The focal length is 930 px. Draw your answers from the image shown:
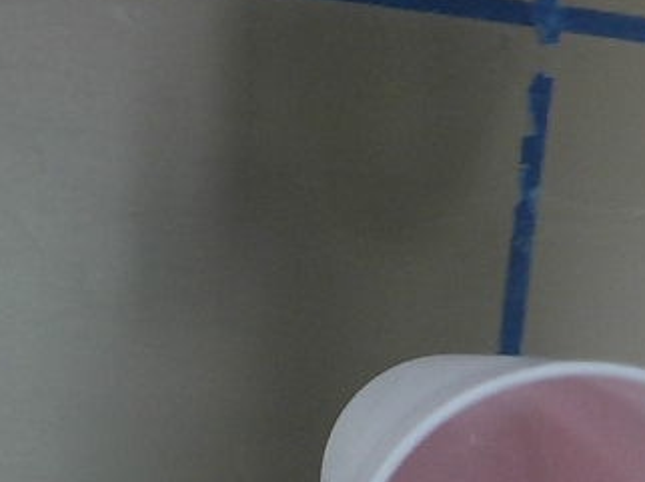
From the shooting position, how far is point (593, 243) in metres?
0.384

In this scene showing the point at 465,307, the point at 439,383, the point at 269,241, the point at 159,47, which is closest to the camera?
the point at 439,383

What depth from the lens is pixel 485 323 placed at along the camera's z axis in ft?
1.232

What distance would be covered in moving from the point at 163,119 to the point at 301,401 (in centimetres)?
12.0

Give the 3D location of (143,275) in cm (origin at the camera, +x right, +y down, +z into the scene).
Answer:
(-6.5, 1.2, 33.6)

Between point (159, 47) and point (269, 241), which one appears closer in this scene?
point (159, 47)

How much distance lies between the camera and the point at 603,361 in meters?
0.393

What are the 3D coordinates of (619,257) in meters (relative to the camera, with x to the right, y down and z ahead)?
(0.121, 0.007, 0.388)

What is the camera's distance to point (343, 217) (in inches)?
13.91

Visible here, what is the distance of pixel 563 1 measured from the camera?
36.5 centimetres

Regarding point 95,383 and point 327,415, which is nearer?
point 95,383

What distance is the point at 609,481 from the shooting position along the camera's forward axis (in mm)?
207

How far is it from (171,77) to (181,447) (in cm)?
13.8

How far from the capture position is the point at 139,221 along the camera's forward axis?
33.2 centimetres

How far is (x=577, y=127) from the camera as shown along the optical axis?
0.375 m

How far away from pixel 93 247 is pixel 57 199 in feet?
0.070

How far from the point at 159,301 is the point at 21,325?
5.0 cm

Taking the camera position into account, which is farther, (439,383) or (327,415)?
(327,415)

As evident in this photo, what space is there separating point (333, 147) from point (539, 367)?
19.4cm

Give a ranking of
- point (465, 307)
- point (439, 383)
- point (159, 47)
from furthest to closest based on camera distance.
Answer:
point (465, 307)
point (159, 47)
point (439, 383)

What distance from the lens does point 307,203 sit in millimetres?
349

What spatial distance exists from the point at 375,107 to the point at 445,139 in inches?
1.22

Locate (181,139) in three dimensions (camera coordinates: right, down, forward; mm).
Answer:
(-51, -37, 333)
